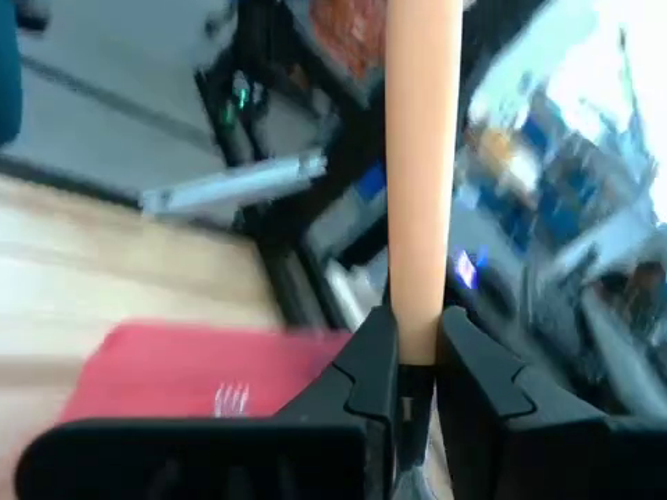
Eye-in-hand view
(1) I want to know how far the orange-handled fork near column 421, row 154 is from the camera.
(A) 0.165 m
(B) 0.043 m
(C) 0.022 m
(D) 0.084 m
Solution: D
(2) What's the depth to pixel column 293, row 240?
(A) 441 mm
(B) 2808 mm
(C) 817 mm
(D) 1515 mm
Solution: A
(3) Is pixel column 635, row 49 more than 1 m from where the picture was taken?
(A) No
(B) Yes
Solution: B
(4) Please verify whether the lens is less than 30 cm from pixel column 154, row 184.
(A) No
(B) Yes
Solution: A
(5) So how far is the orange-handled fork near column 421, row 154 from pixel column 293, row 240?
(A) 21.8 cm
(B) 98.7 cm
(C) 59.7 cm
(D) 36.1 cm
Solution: D
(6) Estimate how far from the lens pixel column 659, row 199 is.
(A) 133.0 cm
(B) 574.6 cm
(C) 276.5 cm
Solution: C
